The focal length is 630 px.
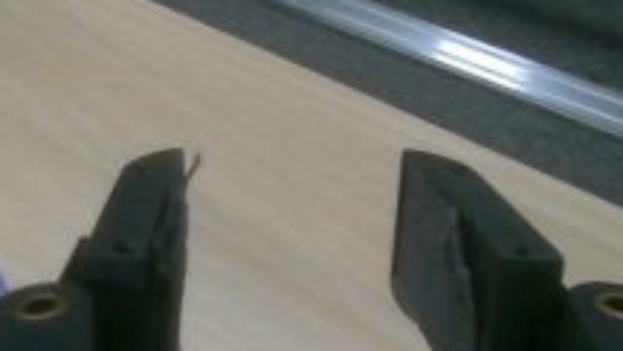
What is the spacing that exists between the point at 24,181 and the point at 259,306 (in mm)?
153

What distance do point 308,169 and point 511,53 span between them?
0.955 m

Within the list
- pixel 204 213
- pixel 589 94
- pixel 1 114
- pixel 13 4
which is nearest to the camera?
pixel 204 213

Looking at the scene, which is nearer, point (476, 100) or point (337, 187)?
point (337, 187)

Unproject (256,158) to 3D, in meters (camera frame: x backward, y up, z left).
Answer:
(-0.356, 0.010, 0.032)

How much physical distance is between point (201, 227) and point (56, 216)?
0.081 metres

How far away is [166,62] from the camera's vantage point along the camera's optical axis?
0.390 m

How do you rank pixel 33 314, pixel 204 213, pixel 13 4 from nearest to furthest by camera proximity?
pixel 33 314, pixel 204 213, pixel 13 4

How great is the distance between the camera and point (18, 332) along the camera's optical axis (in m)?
0.061

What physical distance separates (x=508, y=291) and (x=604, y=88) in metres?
1.218

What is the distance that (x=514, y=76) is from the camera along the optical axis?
1.185 metres

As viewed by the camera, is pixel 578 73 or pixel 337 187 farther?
pixel 578 73

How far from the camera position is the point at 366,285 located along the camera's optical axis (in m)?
0.320

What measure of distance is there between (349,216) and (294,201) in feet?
0.099

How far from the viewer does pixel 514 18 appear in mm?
1276

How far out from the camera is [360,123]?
1.211 feet

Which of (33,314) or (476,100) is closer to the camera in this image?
(33,314)

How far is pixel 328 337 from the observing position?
0.306 m

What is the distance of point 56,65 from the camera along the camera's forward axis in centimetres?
38.7

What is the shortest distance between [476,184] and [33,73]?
1.179 feet

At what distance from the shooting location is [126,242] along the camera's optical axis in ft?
0.242

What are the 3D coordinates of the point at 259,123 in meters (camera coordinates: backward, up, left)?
(-0.368, 0.031, 0.031)

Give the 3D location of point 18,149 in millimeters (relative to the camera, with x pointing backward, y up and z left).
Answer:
(-354, 15, 173)
